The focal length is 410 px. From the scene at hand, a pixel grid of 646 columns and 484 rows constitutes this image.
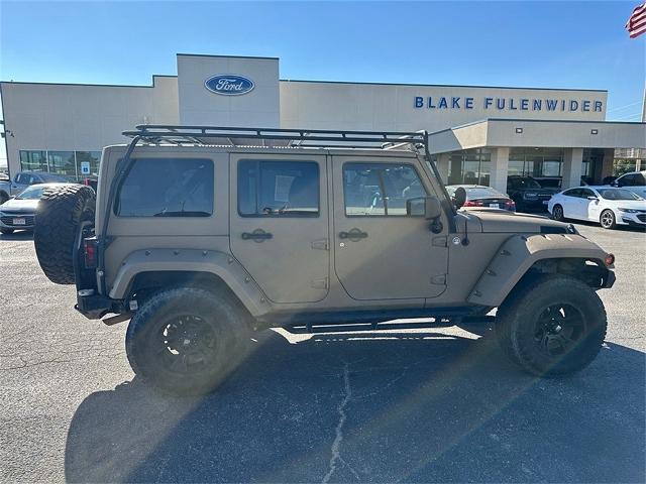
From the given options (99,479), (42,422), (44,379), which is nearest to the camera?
(99,479)

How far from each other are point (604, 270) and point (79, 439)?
4614mm

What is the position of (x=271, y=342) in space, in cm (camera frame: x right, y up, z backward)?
(-57, -110, -454)

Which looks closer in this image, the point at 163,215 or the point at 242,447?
the point at 242,447

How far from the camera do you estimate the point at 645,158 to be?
98.5 feet

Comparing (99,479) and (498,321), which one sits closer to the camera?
(99,479)

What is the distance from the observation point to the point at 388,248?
362 centimetres

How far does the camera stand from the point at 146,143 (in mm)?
3584

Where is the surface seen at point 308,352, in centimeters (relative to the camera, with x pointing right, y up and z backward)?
(-15, -114, -428)

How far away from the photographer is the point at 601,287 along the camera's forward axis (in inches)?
160

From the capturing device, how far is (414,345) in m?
4.44

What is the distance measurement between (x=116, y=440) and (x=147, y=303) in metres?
0.98

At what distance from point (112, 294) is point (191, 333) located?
2.22 feet

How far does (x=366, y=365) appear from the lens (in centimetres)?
396

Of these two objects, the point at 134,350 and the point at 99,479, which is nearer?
the point at 99,479

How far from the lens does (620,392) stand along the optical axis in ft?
11.3

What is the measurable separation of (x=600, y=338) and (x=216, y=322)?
3347mm

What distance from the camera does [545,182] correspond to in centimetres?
2258

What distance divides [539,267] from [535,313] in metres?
0.47

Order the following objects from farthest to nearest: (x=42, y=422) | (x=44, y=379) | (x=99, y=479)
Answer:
(x=44, y=379) → (x=42, y=422) → (x=99, y=479)

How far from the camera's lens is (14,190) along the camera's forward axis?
1738 cm

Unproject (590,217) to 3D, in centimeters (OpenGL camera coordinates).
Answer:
(927, 85, -1429)

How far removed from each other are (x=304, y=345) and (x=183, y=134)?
244 cm
